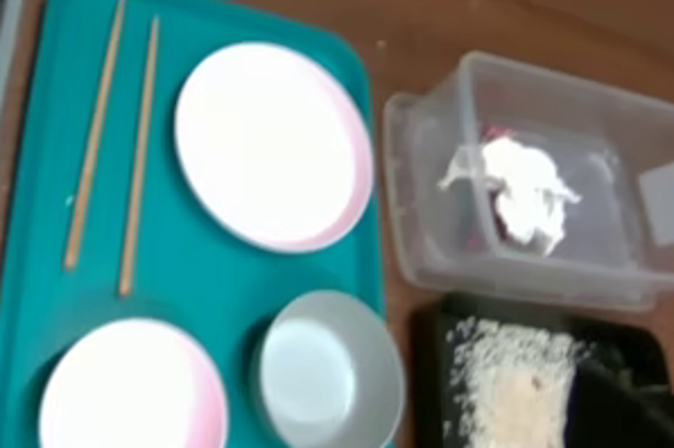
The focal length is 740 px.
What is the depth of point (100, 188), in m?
0.552
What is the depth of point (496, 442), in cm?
61.6
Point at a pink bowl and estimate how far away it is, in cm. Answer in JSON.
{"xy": [134, 401], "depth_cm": 47.7}
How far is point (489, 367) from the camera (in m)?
0.643
